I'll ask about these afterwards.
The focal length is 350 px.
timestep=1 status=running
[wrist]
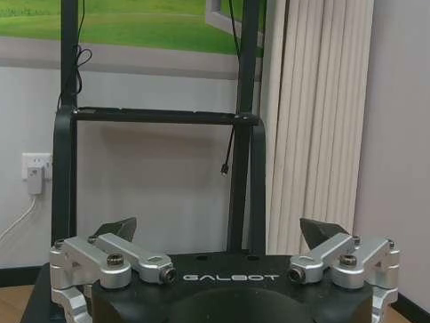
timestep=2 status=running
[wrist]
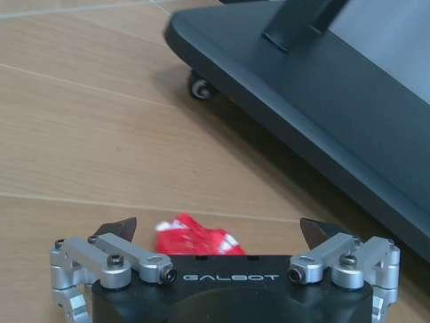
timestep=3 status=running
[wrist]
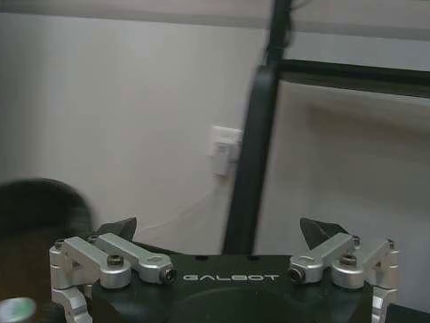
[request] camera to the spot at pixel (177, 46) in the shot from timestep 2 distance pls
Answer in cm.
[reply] 34.3 cm
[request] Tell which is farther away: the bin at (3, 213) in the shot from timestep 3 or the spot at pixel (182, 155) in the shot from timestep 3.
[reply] The spot at pixel (182, 155) in the shot from timestep 3
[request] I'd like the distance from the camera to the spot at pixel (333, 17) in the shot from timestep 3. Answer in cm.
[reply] 81.9 cm
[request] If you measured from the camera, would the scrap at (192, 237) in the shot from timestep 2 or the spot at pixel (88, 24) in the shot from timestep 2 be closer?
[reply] The scrap at (192, 237) in the shot from timestep 2
